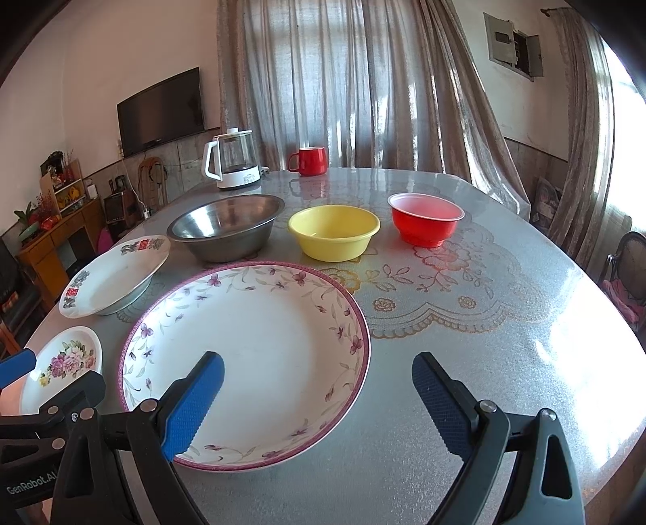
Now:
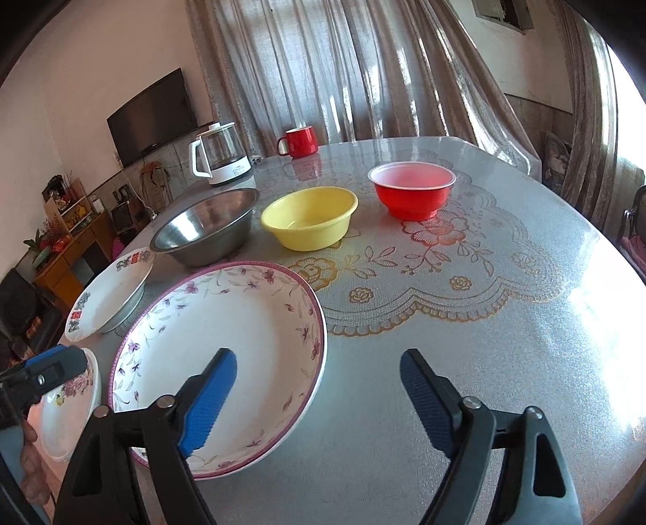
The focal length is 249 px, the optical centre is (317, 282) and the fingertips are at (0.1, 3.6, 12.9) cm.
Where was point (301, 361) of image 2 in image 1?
[339, 356]
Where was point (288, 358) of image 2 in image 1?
[323, 354]
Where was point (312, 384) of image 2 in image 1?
[361, 374]
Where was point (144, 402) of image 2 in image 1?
[153, 393]
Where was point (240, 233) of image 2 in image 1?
[261, 237]
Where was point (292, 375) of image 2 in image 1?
[331, 369]
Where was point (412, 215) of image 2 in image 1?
[423, 242]
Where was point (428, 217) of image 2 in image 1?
[436, 246]
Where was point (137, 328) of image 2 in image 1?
[152, 313]
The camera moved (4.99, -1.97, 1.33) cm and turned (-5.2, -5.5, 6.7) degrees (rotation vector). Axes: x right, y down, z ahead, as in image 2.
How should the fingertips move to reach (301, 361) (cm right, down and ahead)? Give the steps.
In image 1: (339, 356)
Lens distortion: small
Corrected for the turn = (339, 356) rotated by (5.2, 5.5, -6.7) degrees = (370, 329)
Shift in x = 370 - 301 = 69 px
Pixels from centre = 370 - 317 = 53 px
Depth = (focal length · move right - pixels from centre · move ahead) / shift = (249 · 4.99 - 53 · 1.33) / 69 = (1242.51 - 70.49) / 69 = 1172.02 / 69 = 17.0 cm
Right of the camera ≈ -1.1 cm
Down from the camera ≈ 5.6 cm
Offset = (right, down, depth) - fingertips = (-1.1, 5.6, 17.0) - (0.1, 3.6, 12.9) = (-1.2, 2.0, 4.1) cm
Would closing now pinch that exact spot? no
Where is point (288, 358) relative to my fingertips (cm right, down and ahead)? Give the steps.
In image 1: (323, 354)
Lens distortion: small
Corrected for the turn = (323, 354) rotated by (5.2, 5.5, -6.7) degrees = (354, 328)
Shift in x = 354 - 288 = 66 px
Pixels from centre = 354 - 317 = 37 px
Depth = (focal length · move right - pixels from centre · move ahead) / shift = (249 · 4.99 - 37 · 1.33) / 66 = (1242.51 - 49.21) / 66 = 1193.3 / 66 = 18.1 cm
Right of the camera ≈ -2.2 cm
Down from the camera ≈ 5.8 cm
Offset = (right, down, depth) - fingertips = (-2.2, 5.8, 18.1) - (0.1, 3.6, 12.9) = (-2.3, 2.2, 5.2) cm
Would closing now pinch that exact spot? no
